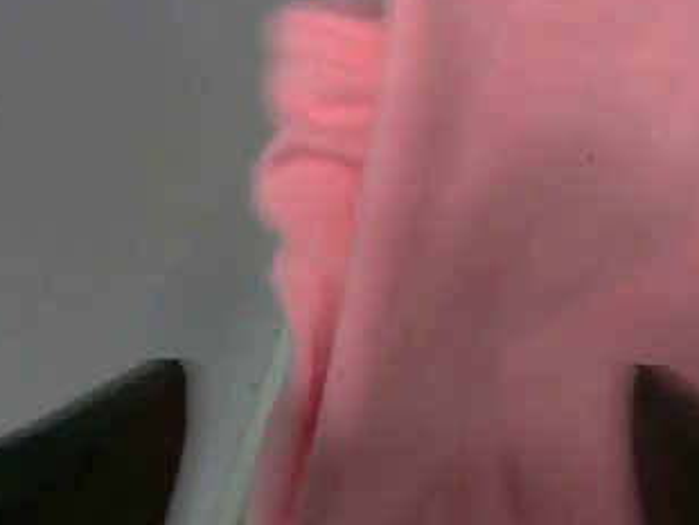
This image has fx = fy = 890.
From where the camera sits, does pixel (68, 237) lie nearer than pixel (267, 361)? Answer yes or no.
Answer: yes
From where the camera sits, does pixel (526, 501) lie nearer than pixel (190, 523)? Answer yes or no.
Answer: yes
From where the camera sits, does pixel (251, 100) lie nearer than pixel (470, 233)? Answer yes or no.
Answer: no
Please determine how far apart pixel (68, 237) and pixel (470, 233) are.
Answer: about 117 millimeters
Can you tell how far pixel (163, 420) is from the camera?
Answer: about 137 millimeters
